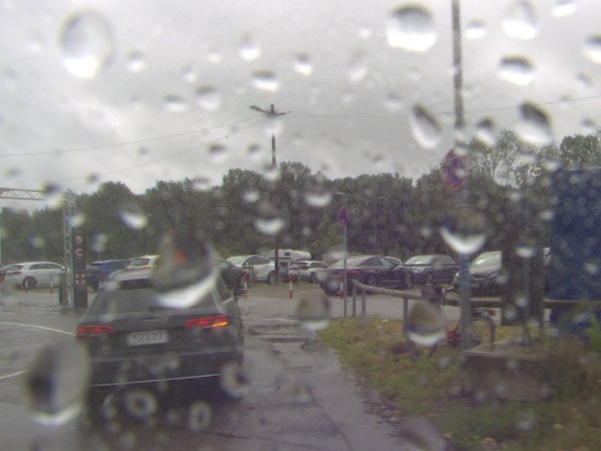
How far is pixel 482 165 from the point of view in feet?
20.5

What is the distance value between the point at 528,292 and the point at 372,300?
1365cm

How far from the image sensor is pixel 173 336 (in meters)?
6.49

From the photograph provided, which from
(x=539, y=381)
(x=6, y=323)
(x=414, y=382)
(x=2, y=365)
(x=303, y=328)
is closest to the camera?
(x=539, y=381)

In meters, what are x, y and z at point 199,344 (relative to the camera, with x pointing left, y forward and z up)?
(0.98, 6.45, -1.14)

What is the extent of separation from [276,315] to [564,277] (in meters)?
9.56

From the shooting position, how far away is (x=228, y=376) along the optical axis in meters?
6.44

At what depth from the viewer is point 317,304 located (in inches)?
761

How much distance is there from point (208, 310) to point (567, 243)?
4644 mm

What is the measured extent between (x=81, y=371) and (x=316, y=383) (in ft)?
8.96

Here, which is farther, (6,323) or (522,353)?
(6,323)

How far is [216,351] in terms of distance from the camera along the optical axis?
6504mm

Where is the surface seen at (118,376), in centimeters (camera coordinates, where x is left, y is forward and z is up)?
(172, 630, -139)

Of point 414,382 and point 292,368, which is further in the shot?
point 292,368

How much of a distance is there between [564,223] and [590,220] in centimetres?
32

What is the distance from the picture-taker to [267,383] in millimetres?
7657

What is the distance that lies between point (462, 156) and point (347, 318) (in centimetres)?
776

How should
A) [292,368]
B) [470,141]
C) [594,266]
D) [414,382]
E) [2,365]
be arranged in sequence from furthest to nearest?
1. [2,365]
2. [292,368]
3. [594,266]
4. [414,382]
5. [470,141]

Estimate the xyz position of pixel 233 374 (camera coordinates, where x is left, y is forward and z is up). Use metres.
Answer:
(0.67, 6.49, -1.44)

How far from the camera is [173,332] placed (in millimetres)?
6510

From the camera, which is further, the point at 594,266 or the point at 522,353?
the point at 594,266

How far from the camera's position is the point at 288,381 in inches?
308

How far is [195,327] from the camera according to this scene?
648 centimetres
